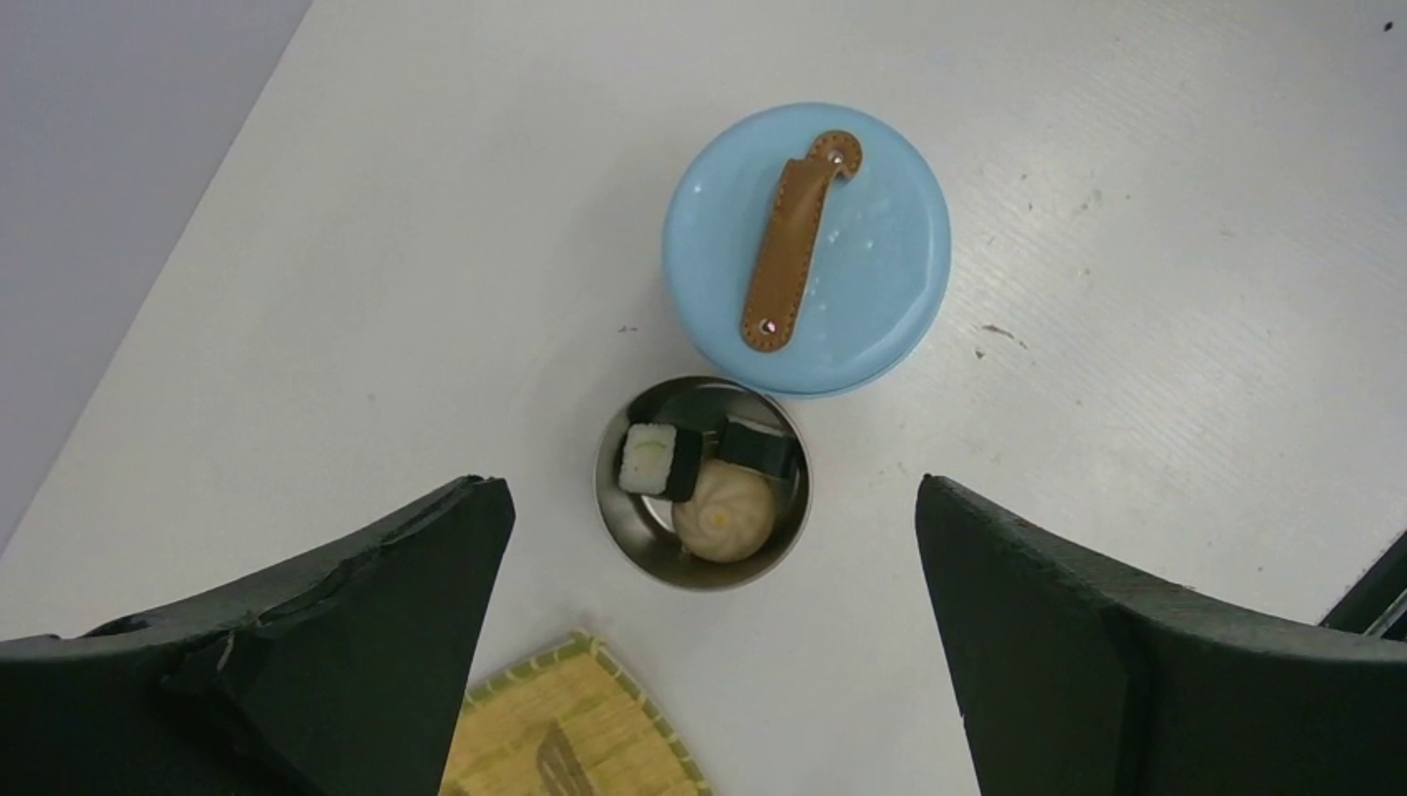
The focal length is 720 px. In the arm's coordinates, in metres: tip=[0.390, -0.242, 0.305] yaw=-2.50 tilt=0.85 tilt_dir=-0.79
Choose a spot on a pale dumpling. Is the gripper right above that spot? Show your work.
Pale dumpling: at (725, 521)
Going straight down, the gripper lands at: (783, 425)
Error right in the picture ≈ -0.031 m
Error up in the picture ≈ -0.053 m
Picture right, in the arm's axes = (cos(yaw), sin(yaw)) = (cos(-2.50), sin(-2.50)) = (-0.801, -0.598)
Picture up, in the arm's axes = (-sin(yaw), cos(yaw)) = (0.598, -0.801)
Move = error right · picture right + error up · picture up = -0.031 · (-0.801, -0.598) + (-0.053) · (0.598, -0.801) = (-0.007, 0.061) m
Goal = tip + move = (0.390, -0.242) + (-0.007, 0.061) = (0.383, -0.181) m
Distance to move = √((-0.007)² + 0.061²) = 0.061 m
Lined up (within 0.02 m)? 0.061 ≥ 0.02, so no
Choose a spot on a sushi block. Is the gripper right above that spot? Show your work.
Sushi block: at (661, 455)
Going straight down, the gripper lands at: (783, 425)
Error right in the picture ≈ -0.066 m
Error up in the picture ≈ -0.017 m
Picture right, in the arm's axes = (cos(yaw), sin(yaw)) = (cos(-2.50), sin(-2.50)) = (-0.801, -0.598)
Picture up, in the arm's axes = (-sin(yaw), cos(yaw)) = (0.598, -0.801)
Move = error right · picture right + error up · picture up = -0.066 · (-0.801, -0.598) + (-0.017) · (0.598, -0.801) = (0.043, 0.053) m
Goal = tip + move = (0.390, -0.242) + (0.043, 0.053) = (0.433, -0.189) m
Distance to move = √(0.043² + 0.053²) = 0.068 m
Lined up (within 0.02 m)? 0.068 ≥ 0.02, so no
